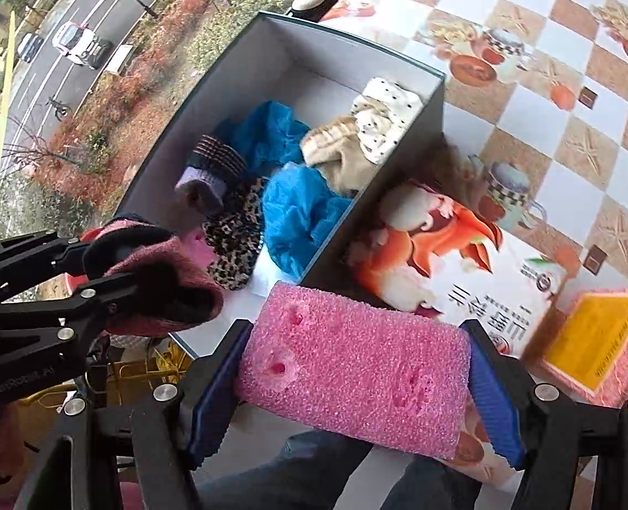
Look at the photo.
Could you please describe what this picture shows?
Two black robotic grippers hold a pink sponge and a dark and pink fabric item near an open grey box of bundled cloth items, beside a patterned tabletop, with a street visible in the background.
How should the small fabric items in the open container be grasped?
Pinch a fold of fabric gently
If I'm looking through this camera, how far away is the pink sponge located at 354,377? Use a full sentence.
The distance from the camera to the pink sponge located at 354,377 comes out to 9.5 cm.
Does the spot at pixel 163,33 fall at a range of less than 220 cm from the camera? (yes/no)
Yes
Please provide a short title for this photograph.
Robotic Grippers Sorting Household Items
